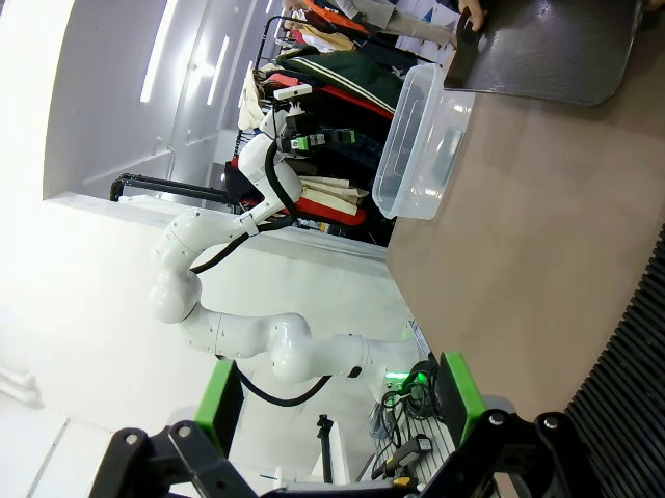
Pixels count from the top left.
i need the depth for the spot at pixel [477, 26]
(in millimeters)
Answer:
543
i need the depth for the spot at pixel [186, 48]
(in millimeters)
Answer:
3364
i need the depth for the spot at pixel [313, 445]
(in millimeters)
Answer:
2463
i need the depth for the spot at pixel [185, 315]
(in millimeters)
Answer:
852
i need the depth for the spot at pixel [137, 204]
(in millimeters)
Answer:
2095
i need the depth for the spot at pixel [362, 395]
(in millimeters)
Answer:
2294
